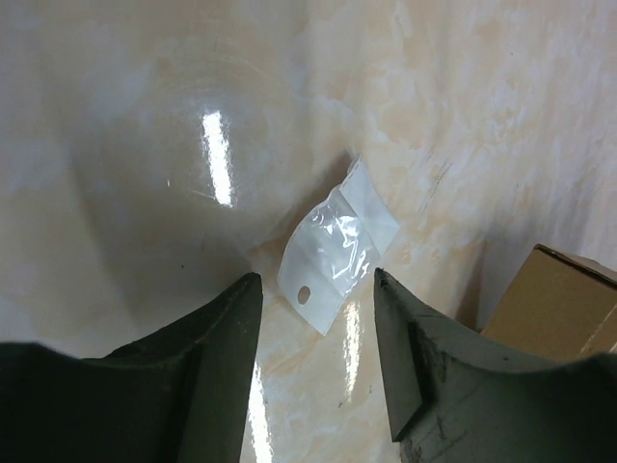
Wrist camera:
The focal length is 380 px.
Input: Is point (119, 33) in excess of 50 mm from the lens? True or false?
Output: true
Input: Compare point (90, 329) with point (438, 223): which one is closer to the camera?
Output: point (90, 329)
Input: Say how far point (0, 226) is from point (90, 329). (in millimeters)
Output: approx. 40 mm
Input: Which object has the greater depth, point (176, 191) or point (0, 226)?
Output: point (176, 191)
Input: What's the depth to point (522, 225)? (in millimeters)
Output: approx. 290 mm
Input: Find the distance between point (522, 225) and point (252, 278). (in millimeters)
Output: approx. 242 mm
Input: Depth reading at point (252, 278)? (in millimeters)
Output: approx. 135 mm
